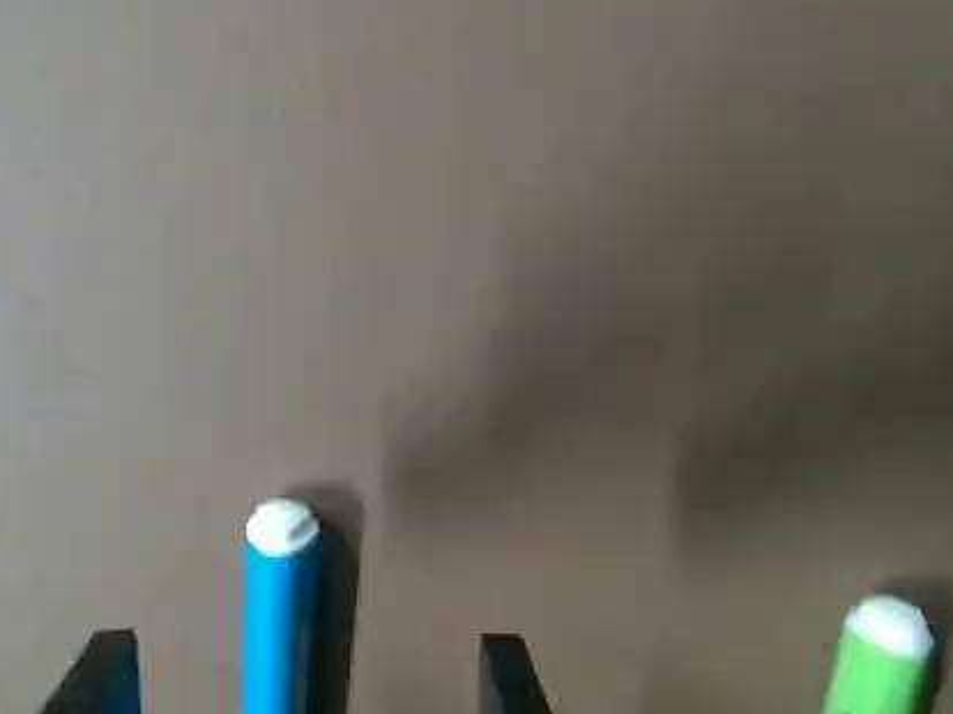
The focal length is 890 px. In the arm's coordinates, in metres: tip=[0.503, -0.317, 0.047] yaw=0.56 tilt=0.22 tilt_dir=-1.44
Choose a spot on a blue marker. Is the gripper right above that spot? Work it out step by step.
Blue marker: at (284, 526)
Spot straight below the gripper: (340, 547)
Error right in the image ≈ -0.011 m
Error up in the image ≈ 0.008 m
Image right, in the arm's axes = (cos(yaw), sin(yaw)) = (cos(0.56), sin(0.56)) = (0.847, 0.531)
Image up, in the arm's axes = (-sin(yaw), cos(yaw)) = (-0.531, 0.847)
Move = error right * image right + error up * image up = -0.011 * (0.847, 0.531) + 0.008 * (-0.531, 0.847) = (-0.014, 0.001) m
New position = tip + move = (0.503, -0.317) + (-0.014, 0.001) = (0.489, -0.316) m
Distance to move = sqrt((-0.014)^2 + 0.001^2) = 0.014 m
Lined up (within 0.02 m)? 0.014 < 0.02, so yes
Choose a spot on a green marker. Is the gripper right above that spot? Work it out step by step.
Green marker: at (882, 657)
Spot straight below the gripper: (340, 547)
Error right in the image ≈ 0.112 m
Error up in the image ≈ -0.016 m
Image right, in the arm's axes = (cos(yaw), sin(yaw)) = (cos(0.56), sin(0.56)) = (0.847, 0.531)
Image up, in the arm's axes = (-sin(yaw), cos(yaw)) = (-0.531, 0.847)
Move = error right * image right + error up * image up = 0.112 * (0.847, 0.531) + (-0.016) * (-0.531, 0.847) = (0.103, 0.046) m
New position = tip + move = (0.503, -0.317) + (0.103, 0.046) = (0.606, -0.271) m
Distance to move = sqrt(0.103^2 + 0.046^2) = 0.113 m
Lined up (within 0.02 m)? 0.113 >= 0.02, so no
